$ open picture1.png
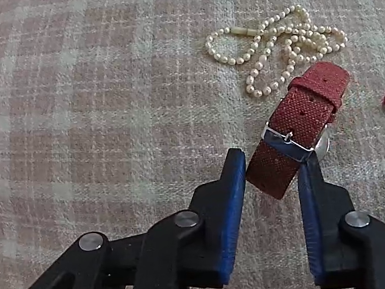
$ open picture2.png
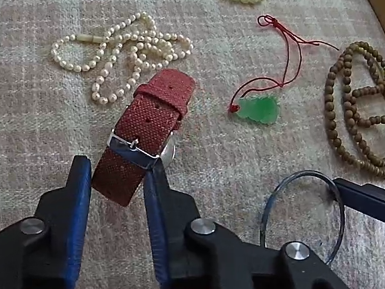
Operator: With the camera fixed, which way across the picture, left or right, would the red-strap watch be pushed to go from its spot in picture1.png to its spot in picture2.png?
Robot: Left
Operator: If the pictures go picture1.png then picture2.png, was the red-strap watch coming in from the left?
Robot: No
